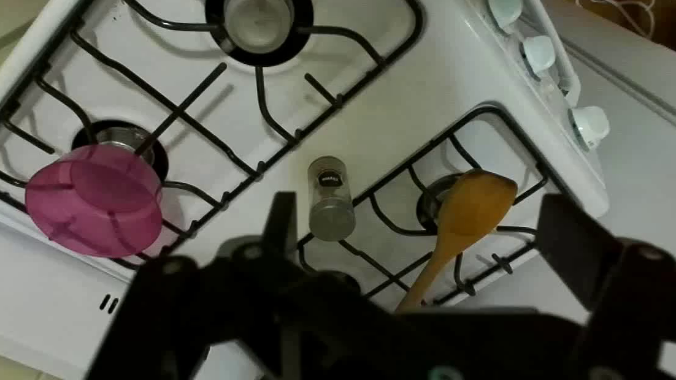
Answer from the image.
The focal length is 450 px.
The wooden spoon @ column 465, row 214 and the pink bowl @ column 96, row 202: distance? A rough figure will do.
376 mm
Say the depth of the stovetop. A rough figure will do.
457 mm
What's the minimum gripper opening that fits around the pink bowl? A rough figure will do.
120 mm
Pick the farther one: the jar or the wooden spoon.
the wooden spoon
